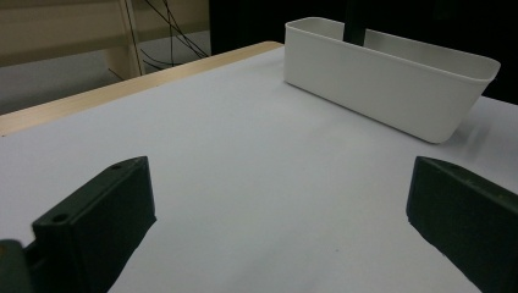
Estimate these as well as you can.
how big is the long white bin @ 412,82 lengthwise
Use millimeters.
256 millimetres
